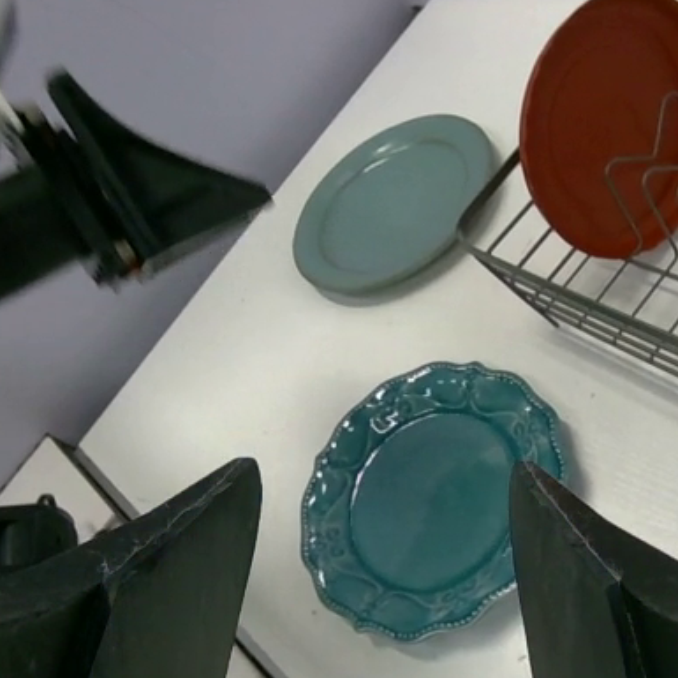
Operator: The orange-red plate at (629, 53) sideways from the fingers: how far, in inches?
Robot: right 5.9 inches
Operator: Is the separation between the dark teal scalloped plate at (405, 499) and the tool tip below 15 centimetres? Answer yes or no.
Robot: no
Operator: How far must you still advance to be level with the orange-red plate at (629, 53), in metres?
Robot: 0.385 metres
